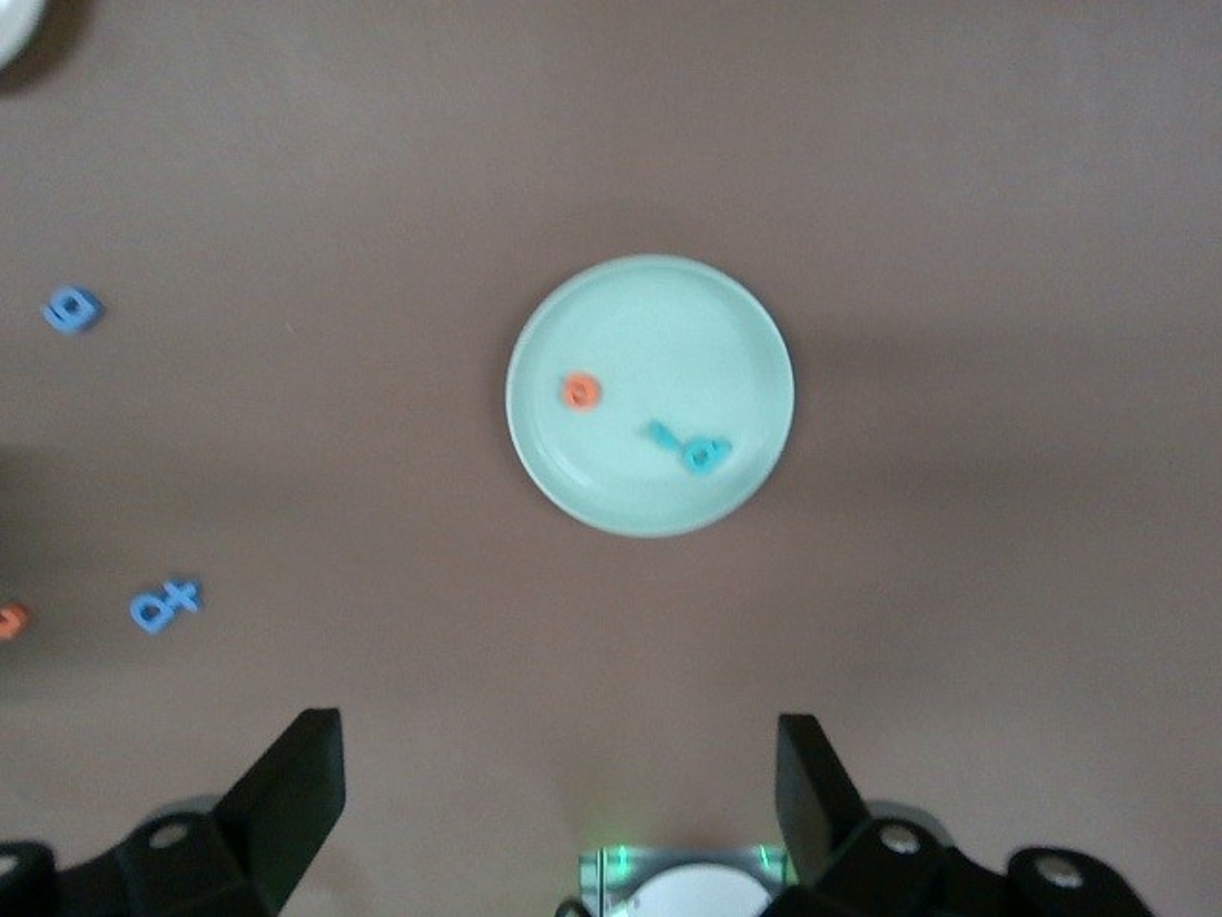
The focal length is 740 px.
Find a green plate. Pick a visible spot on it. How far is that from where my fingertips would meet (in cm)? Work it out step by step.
Where the fingertips would meet: pixel (567, 730), depth ≈ 16.4 cm
Green plate: pixel (684, 354), depth ≈ 51.8 cm
Forward = object depth - fingertip depth = 51.8 - 16.4 = 35.4 cm
Right of the fingertips ≈ 5.9 cm
Down from the fingertips ≈ -13.5 cm
Total distance = √(forward² + right² + down²) = √(35.4² + 5.9² + (-13.5)²) = 38.3 cm
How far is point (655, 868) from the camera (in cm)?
70.8
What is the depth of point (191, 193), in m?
0.48
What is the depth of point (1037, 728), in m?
0.65
